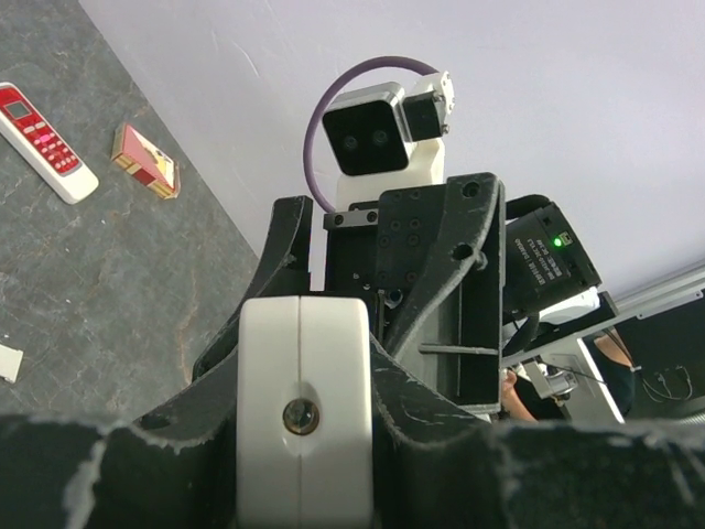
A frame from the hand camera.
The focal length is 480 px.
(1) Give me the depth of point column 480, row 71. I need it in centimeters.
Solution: 72.1
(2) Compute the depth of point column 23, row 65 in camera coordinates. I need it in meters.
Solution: 0.508
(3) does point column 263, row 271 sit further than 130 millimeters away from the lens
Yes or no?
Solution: yes
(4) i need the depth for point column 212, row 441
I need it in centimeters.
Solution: 7.1
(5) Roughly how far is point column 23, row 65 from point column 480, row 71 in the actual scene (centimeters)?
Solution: 60.4
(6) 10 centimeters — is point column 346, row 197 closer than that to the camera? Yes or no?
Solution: no
